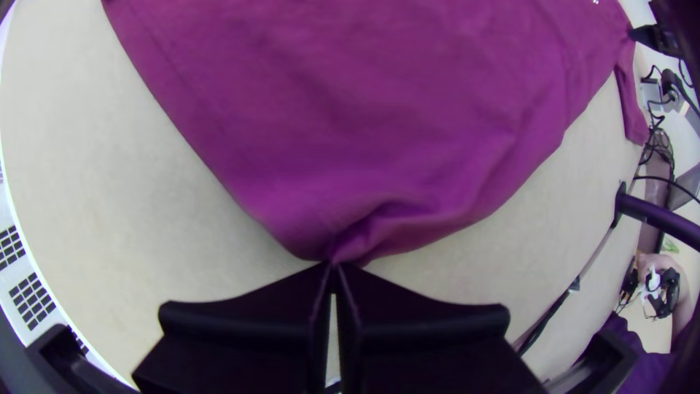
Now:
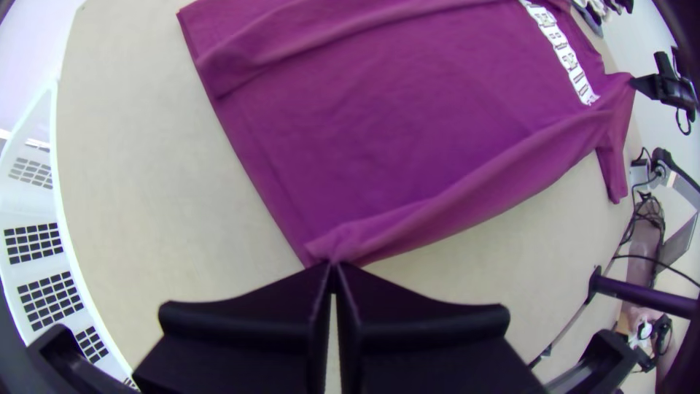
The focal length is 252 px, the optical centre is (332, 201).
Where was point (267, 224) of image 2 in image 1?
[153, 111]
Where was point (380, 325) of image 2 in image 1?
on the gripper
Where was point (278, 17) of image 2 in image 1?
out of view
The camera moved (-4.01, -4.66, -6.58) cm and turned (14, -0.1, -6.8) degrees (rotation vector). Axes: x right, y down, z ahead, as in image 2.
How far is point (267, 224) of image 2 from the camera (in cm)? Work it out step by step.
Same point in image 1: (153, 111)
Lens distortion: too large to triangulate
Depth ~ 17.2 cm
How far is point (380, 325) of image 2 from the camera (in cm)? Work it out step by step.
Same point in image 1: it moves with the camera, so can't triangulate
Depth ~ 3.9 cm
